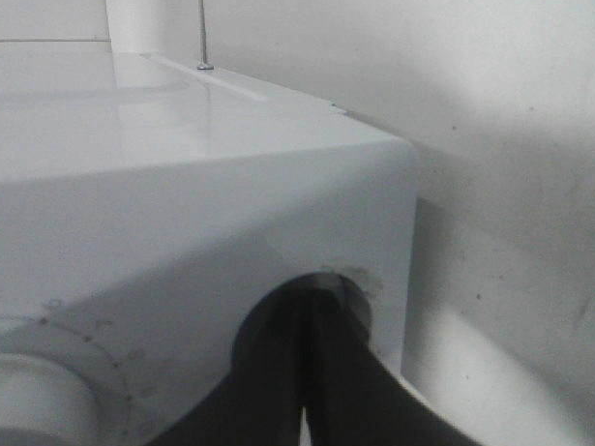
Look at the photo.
The z-distance from the camera to the point at [43, 184] is 0.076 meters.
Of the point at [357, 138] and the point at [271, 421], the one nearer the lens is the point at [271, 421].
The depth of the point at [400, 261] is 0.114 meters.
The point at [373, 250] is at a depth of 0.110 meters.
Measured point to point, the point at [373, 250] and the point at [357, 138] are 0.025 meters apart.
In this image, the depth of the point at [535, 361] is roughly 0.108 meters.
The point at [142, 436] sits 0.099 meters from the camera.
